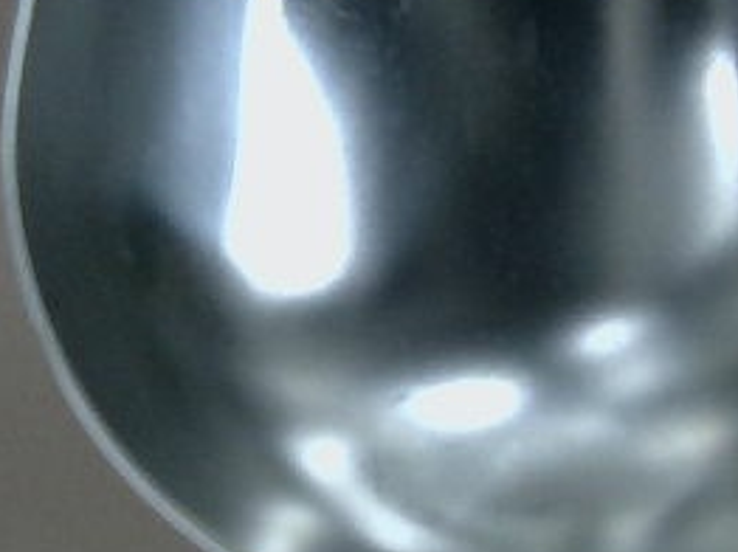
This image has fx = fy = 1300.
Judging from the image, how far is point (305, 271) from point (125, 111)? Report lengths in cm.
roughly 2.0 centimeters
How far back from the lens is point (125, 111)? Report lengths in cm.
I'd say 11.0 centimeters.
In this picture, how far from the camera is point (364, 336)? Report lengths in cm.
Maybe 10.7 centimeters.
For this image, determine the depth of point (497, 26). Report lengths in cm.
11.0 centimeters or so.
distance camera point (643, 446)
Report lengths in cm.
Depth: 10.3 centimeters.
